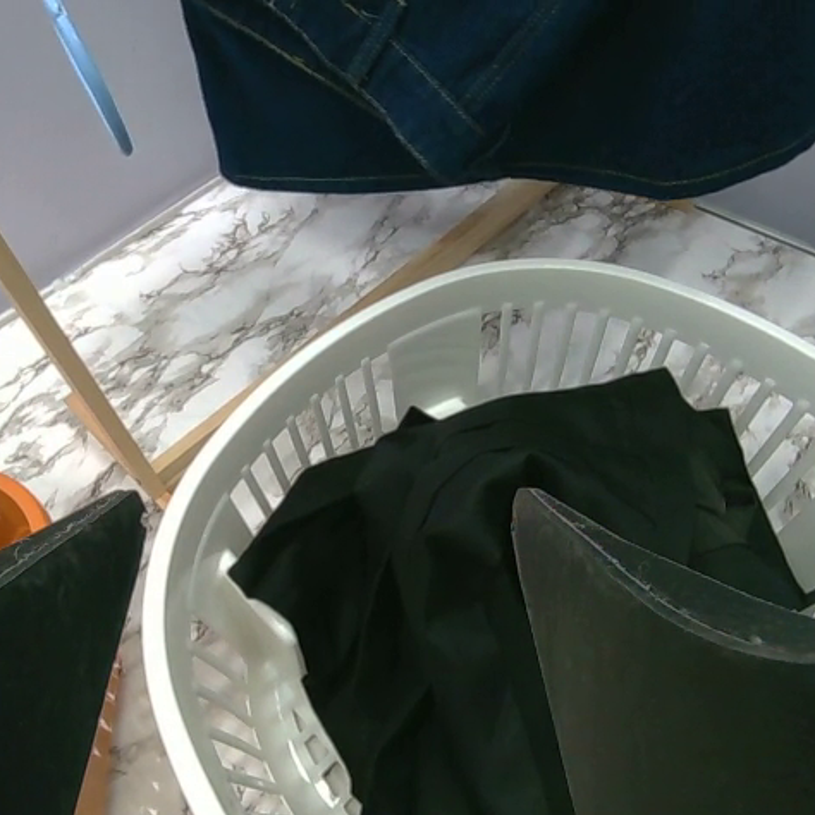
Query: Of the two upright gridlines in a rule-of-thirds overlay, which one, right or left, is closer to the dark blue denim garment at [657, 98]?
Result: Right
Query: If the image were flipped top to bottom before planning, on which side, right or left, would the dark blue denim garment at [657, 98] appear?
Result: Right
